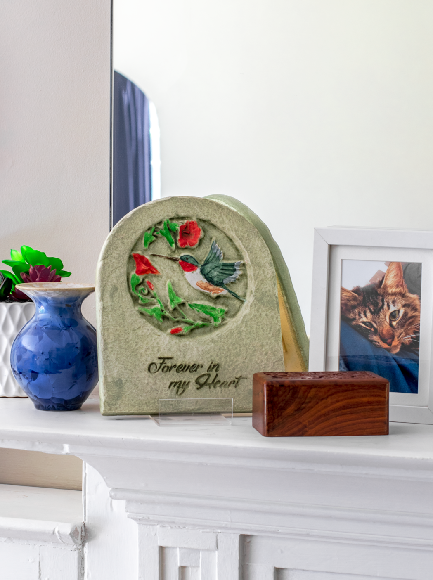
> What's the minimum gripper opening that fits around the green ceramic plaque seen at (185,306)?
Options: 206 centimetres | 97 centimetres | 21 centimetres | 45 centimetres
21 centimetres
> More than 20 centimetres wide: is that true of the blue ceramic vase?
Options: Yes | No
No
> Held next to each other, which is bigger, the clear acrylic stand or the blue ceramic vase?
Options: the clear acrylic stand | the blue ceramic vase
the blue ceramic vase
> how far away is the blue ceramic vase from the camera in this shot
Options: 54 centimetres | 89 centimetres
89 centimetres
